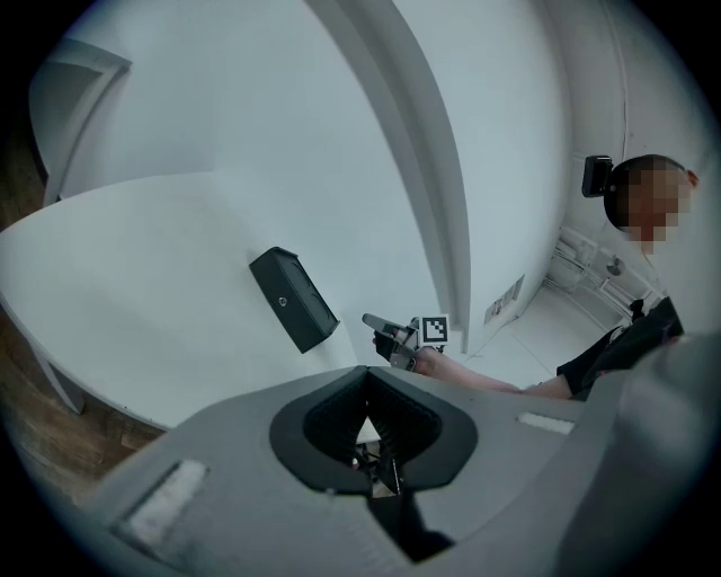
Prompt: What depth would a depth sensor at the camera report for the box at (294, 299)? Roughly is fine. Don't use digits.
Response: Three hundred sixty-three millimetres

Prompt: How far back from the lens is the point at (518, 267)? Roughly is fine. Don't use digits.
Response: One thousand six millimetres

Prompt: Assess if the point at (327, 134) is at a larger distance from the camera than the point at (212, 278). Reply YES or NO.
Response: YES

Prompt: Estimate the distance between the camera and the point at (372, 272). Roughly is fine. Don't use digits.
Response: Seven hundred seventy-eight millimetres

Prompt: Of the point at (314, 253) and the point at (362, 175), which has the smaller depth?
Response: The point at (362, 175)

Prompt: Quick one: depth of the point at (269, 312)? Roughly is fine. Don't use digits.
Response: Three hundred forty-nine millimetres

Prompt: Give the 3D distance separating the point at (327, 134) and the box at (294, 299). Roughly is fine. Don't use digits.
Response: Five hundred nine millimetres

